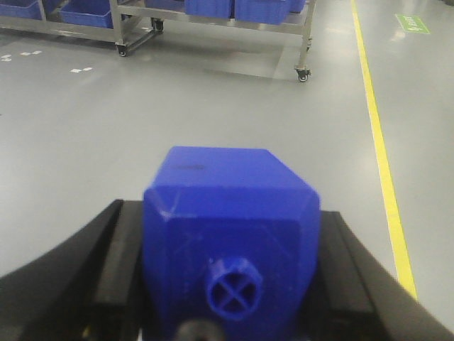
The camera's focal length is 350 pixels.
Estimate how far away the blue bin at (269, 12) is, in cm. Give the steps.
Physical size ≈ 34.7 cm
Edge pixels: (235, 12), (288, 12)
Size in pixels = 288 - 235 = 53 px
Depth = focal length * physical size / size in pixels = 350 * 34.7 / 53 = 229.2 cm
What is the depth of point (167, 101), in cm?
217.7
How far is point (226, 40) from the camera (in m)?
3.100
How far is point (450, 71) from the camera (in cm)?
280.2
